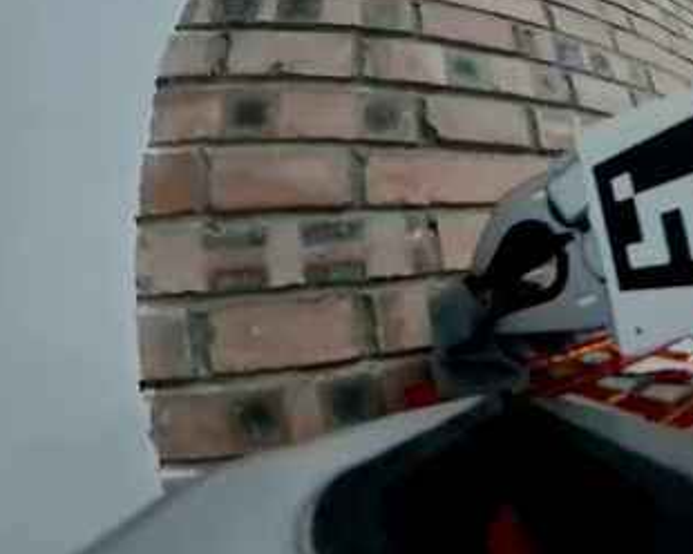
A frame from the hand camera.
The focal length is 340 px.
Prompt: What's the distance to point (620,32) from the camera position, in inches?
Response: ~11.9 in

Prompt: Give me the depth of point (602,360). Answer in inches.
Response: ~7.7 in

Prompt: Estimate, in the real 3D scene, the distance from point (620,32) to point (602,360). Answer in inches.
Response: ~19.3 in

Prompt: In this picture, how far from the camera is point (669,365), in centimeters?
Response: ~14.8 cm

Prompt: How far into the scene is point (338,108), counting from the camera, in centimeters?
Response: ~27.8 cm

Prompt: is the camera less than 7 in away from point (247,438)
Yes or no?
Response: No

